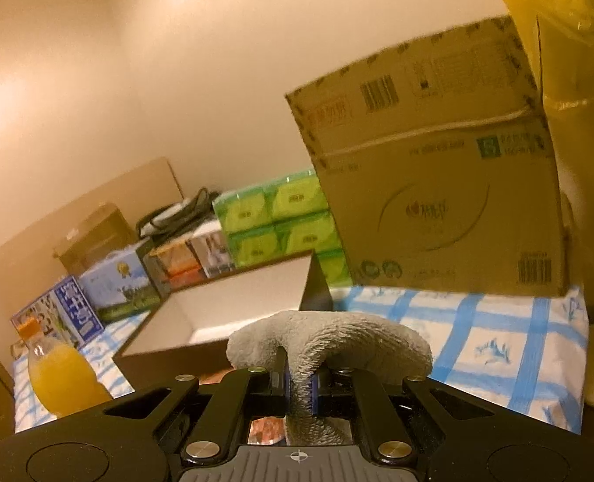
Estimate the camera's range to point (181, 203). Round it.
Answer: It's roughly 69 inches from the lens.
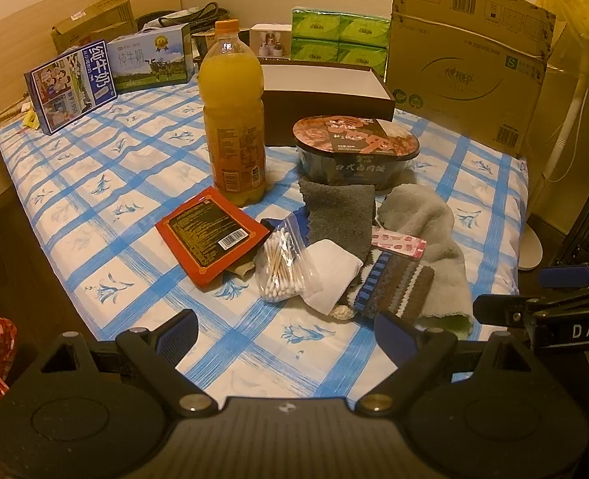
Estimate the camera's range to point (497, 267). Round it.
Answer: It's roughly 16 inches from the lens.
